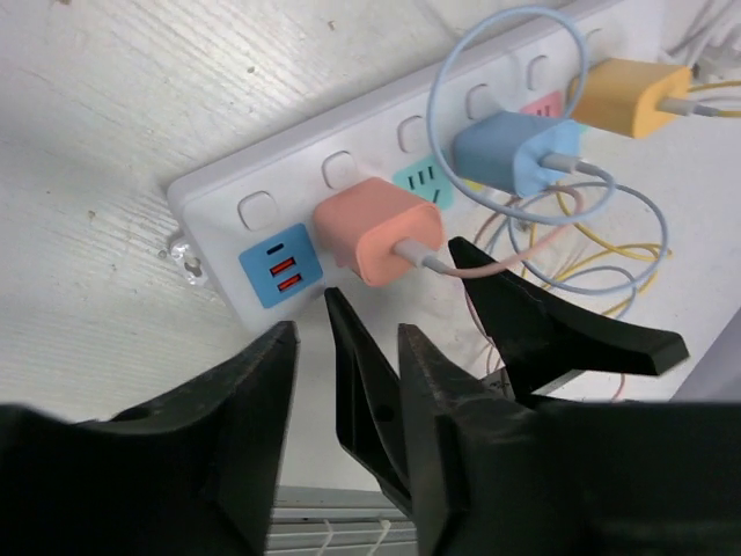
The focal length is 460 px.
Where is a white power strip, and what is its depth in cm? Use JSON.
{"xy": [243, 209], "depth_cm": 19.4}
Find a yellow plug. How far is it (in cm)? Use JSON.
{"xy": [626, 89], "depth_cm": 23.3}
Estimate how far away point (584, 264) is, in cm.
40.6
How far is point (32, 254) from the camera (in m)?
0.189
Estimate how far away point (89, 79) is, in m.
0.173
